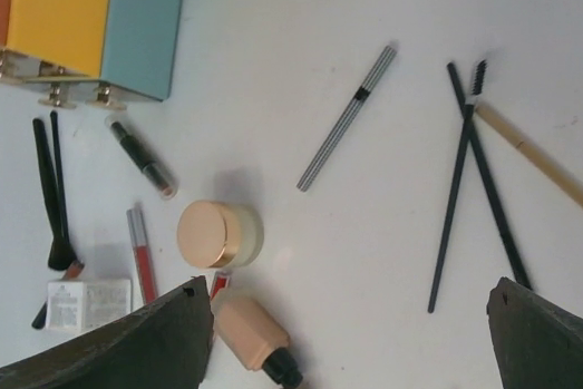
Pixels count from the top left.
Does a band rising from the image's bottom edge touch the gold-lidded jar before it touches the beige foundation bottle at [251, 331]? no
Pushed sideways the short way to the frame's border, which border does the white box at [86, 303] hit, left or right? left
Suppose two copies of the white box at [86, 303] slid sideways at the same speed in opposite directions. Which way, left or right, is the one that exits the photo last going? right
